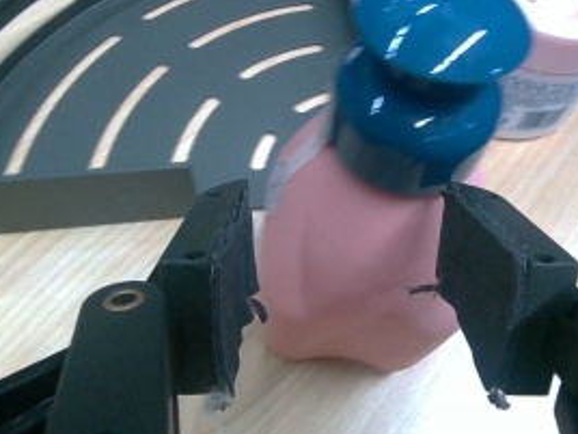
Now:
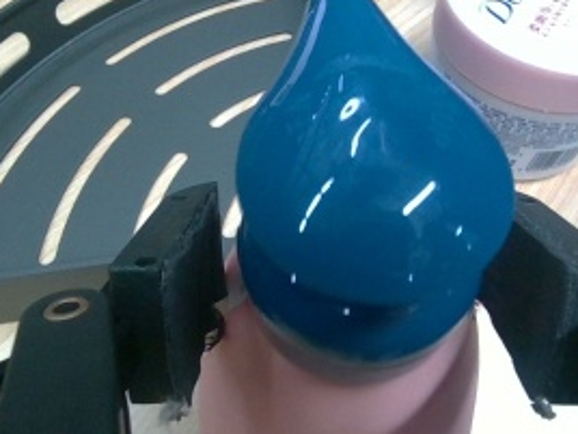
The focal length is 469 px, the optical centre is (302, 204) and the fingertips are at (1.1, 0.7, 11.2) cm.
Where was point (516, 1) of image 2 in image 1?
out of view
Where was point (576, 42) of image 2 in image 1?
[565, 13]
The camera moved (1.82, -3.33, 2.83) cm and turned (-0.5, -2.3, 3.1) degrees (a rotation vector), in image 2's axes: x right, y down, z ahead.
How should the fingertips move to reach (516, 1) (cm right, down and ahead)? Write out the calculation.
Same point in image 1: out of view, so can't triangulate
Depth ~ 18.6 cm
Right of the camera ~ 8.6 cm
Down from the camera ~ -8.2 cm
From the fingertips = (right, down, depth) - fingertips = (8.6, -8.2, 18.6) - (1.1, 0.7, 11.2) = (7.5, -8.9, 7.4) cm
Is that point where the fingertips would close? no
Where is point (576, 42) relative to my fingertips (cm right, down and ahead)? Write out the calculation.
Same point in image 1: (565, 13)
Lens distortion: small
Corrected for the turn = (565, 13) rotated by (0.5, 2.3, -3.1) degrees = (580, -11)
Parallax in y = -11 - 42 = -53 px
Pixels from centre = -11 - 204 = -215 px
Depth = (focal length * move down - pixels from centre * move ahead) / parallax = (469 * (-3.33) - (-215) * 2.83) / (-53) = (-1561.77 - (-608.45)) / (-53) = -953.32 / (-53) = 18.0 cm
Right of the camera ~ 10.7 cm
Down from the camera ~ -6.3 cm
From the fingertips = (right, down, depth) - fingertips = (10.7, -6.3, 18.0) - (1.1, 0.7, 11.2) = (9.6, -7.0, 6.8) cm
Is that point where the fingertips would close? no
